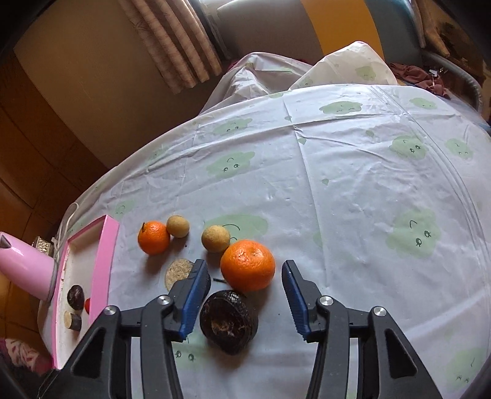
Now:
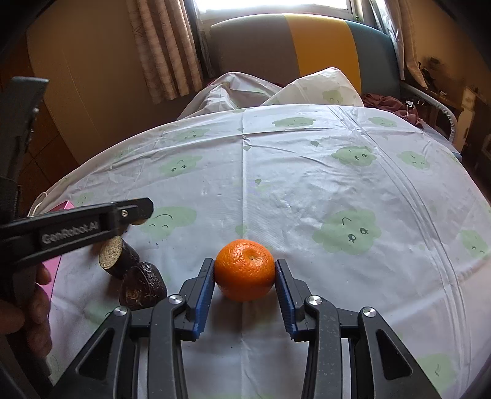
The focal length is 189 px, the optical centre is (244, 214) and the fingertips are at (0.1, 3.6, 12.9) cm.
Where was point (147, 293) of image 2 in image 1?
[241, 325]
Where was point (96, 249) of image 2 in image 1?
[154, 267]
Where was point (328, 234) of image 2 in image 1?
[399, 239]
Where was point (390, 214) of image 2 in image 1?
[446, 213]
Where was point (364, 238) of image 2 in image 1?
[428, 241]
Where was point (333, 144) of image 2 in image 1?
[387, 134]
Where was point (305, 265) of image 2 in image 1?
[382, 273]
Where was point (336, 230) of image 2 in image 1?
[405, 234]
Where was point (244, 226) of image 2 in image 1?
[321, 235]
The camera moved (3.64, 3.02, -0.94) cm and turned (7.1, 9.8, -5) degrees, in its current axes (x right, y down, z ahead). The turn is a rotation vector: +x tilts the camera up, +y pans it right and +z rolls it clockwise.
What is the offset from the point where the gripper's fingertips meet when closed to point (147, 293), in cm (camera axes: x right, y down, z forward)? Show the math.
Same point in image 1: (241, 325)
Lens distortion: large, but it mostly cancels out here
Corrected for the turn = (241, 325) rotated by (-7.1, -9.8, 5) degrees = (195, 360)
Shift in y = 360 - 293 = 67 px
Pixels from centre = 360 - 214 = 146 px
Depth = (focal length * move down - pixels from centre * move ahead) / shift = (189 * 3.02 - 146 * (-0.94)) / 67 = (570.78 - (-137.24)) / 67 = 708.02 / 67 = 10.6 cm
Right of the camera ~ -6.5 cm
Down from the camera ~ 5.3 cm
From the fingertips = (right, down, depth) - fingertips = (-6.5, 5.3, 10.6) - (0.1, 3.6, 12.9) = (-6.6, 1.7, -2.3) cm
Between the fingers? no
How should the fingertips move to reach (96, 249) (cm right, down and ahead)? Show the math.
Same point in image 1: (154, 267)
Lens distortion: too large to triangulate
Depth by eye ~ 17.4 cm
Right of the camera ~ -17.8 cm
Down from the camera ~ 4.3 cm
From the fingertips = (right, down, depth) - fingertips = (-17.8, 4.3, 17.4) - (0.1, 3.6, 12.9) = (-17.9, 0.7, 4.5) cm
Between the fingers? no
